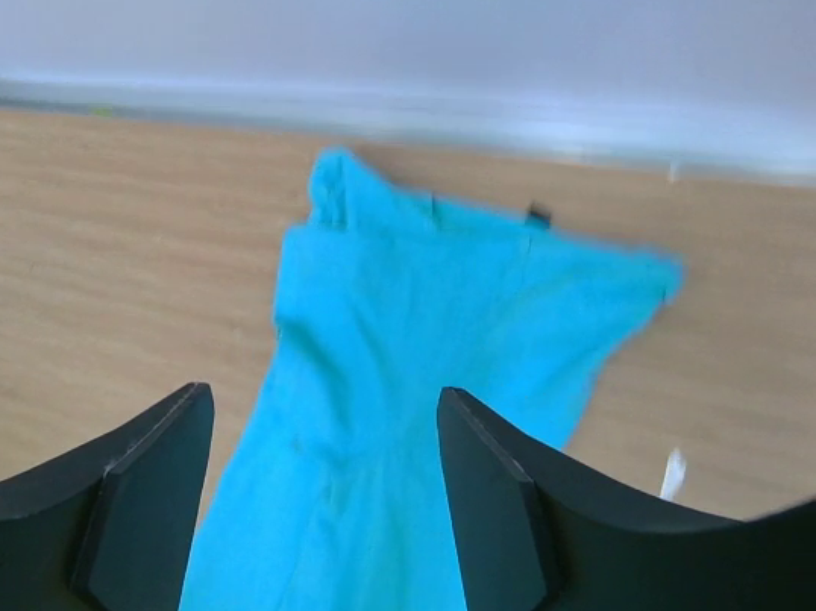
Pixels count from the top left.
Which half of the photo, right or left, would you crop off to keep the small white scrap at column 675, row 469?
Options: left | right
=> left
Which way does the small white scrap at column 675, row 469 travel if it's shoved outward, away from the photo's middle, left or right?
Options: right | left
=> right
